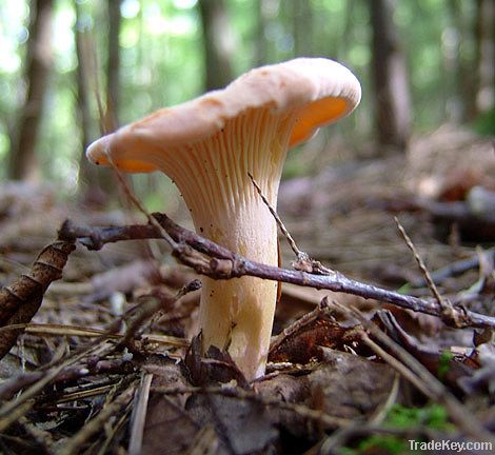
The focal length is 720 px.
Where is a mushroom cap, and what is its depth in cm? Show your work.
Position in the image: (240, 96)
Endpoints: (86, 153), (356, 79)
Size in the image = sqrt((356 - 86)**2 + (153 - 79)**2) = 280 px
True size ~ 5.7 cm
Depth = focal length * true size / size in the image = 720 * 5.7 / 280 = 14.7 cm
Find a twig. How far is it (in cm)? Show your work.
Position in the image: (259, 399)
Endpoints: (152, 387), (352, 420)
Size in the image = sqrt((352 - 152)**2 + (420 - 387)**2) = 203 px
True size ~ 3.9 cm
Depth = focal length * true size / size in the image = 720 * 3.9 / 203 = 13.8 cm
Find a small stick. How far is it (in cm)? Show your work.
Position in the image: (430, 282)
Endpoints: (394, 217), (456, 327)
Size in the image = sqrt((456 - 394)**2 + (327 - 217)**2) = 126 px
True size ~ 2.8 cm
Depth = focal length * true size / size in the image = 720 * 2.8 / 126 = 16.0 cm
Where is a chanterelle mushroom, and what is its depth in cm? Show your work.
Position in the image: (226, 184)
Endpoints: (204, 349), (252, 71)
Size in the image = sqrt((252 - 204)**2 + (349 - 71)**2) = 282 px
True size ~ 6.7 cm
Depth = focal length * true size / size in the image = 720 * 6.7 / 282 = 17.1 cm
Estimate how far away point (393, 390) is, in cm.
14.7
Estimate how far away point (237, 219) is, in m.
0.174
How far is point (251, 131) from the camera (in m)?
0.166
